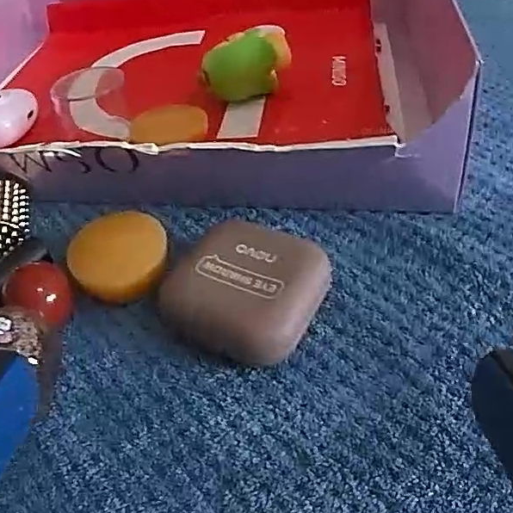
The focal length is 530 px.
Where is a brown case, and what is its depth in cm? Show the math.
Pixel: (245, 291)
Endpoints: (177, 259), (312, 320)
Span in the image = sqrt((312 - 177)^2 + (320 - 259)^2) = 148 px
Actual span: about 4.9 cm
Distance from the camera = focal length * actual span / span in the image = 530 * 4.9 / 148 = 17.5 cm
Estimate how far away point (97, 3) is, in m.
0.374
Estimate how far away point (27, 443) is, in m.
0.142
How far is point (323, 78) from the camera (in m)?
0.291
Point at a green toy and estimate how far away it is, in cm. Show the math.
Pixel: (244, 67)
Endpoints: (205, 82), (289, 51)
Span in the image = sqrt((289 - 205)^2 + (82 - 51)^2) = 90 px
Actual span: about 4.7 cm
Distance from the camera = focal length * actual span / span in the image = 530 * 4.7 / 90 = 27.7 cm
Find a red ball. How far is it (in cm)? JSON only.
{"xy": [39, 291], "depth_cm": 16.6}
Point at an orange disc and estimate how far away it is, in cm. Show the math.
Pixel: (168, 125)
Endpoints: (129, 129), (208, 119)
Span in the image = sqrt((208 - 129)^2 + (129 - 119)^2) = 80 px
Actual span: about 3.8 cm
Distance from the camera = focal length * actual span / span in the image = 530 * 3.8 / 80 = 25.2 cm
